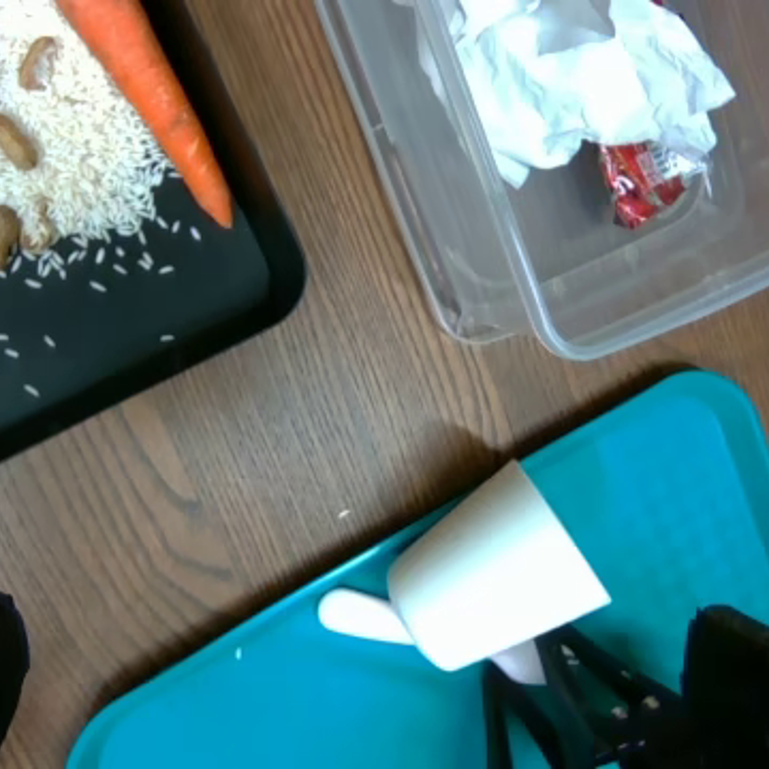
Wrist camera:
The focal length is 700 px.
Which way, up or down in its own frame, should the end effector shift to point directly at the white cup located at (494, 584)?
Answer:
down
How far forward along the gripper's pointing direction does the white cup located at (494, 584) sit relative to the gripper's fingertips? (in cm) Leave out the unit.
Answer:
16.9
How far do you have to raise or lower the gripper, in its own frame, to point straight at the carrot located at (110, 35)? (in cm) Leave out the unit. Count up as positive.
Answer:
7.7
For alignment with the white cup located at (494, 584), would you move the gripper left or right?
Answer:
right
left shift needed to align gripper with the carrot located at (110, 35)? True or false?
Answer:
true
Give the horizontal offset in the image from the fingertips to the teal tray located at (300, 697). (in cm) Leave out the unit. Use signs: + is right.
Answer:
-2.9
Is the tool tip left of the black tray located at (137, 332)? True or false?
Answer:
false
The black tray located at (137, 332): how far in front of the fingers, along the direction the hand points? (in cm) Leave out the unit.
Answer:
22.4
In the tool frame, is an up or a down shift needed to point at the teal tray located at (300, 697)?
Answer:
down
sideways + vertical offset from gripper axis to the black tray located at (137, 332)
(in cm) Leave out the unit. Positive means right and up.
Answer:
-9.9, -4.5
